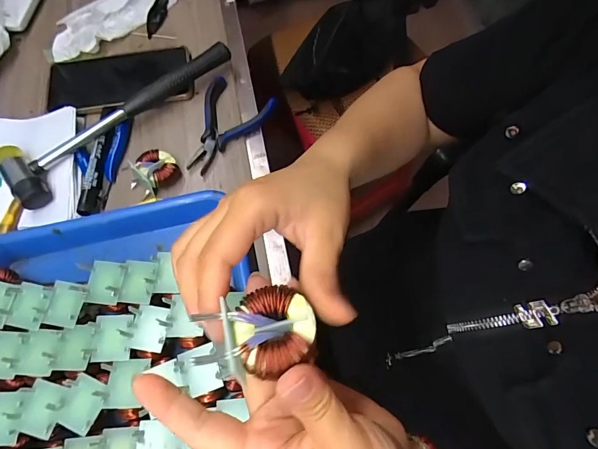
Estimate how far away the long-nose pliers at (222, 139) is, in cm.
40.6
